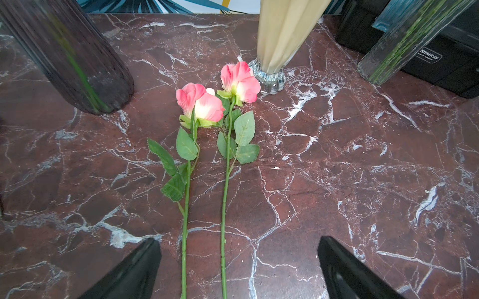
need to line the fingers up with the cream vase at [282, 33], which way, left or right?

Right

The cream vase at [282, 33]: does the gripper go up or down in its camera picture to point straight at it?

Up

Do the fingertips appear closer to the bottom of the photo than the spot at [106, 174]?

Yes

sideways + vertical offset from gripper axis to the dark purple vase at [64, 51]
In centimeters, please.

21.2 centimeters to the left and 9.5 centimeters up

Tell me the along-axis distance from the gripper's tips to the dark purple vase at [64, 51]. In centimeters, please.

Roughly 16.9 centimeters

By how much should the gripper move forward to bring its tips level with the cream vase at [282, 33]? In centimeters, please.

Roughly 23.0 centimeters

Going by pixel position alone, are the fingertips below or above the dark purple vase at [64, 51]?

Below

